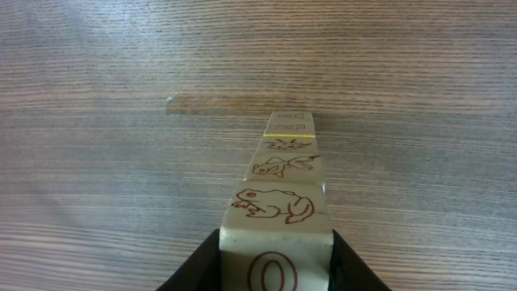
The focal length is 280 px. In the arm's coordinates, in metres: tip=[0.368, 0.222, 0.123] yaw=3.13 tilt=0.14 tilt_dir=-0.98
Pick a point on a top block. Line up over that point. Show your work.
Top block: at (290, 123)
Where the gripper would land: (274, 242)
Gap right in the image: about 0.002 m
Gap up in the image: about 0.016 m
Image right, in the arm's axes = (cos(yaw), sin(yaw)) = (cos(3.13), sin(3.13)) = (-1.000, 0.012)
Image up, in the arm's axes = (-sin(yaw), cos(yaw)) = (-0.012, -1.000)
Move = gap right * image right + gap up * image up = 0.002 * (-1.000, 0.012) + 0.016 * (-0.012, -1.000) = (-0.002, -0.016) m
New position = tip + move = (0.368, 0.222) + (-0.002, -0.016) = (0.366, 0.206) m
Length of the move = sqrt((-0.002)^2 + (-0.016)^2) = 0.016 m
Lined up already (within 0.02 m)? 0.016 < 0.02, so yes
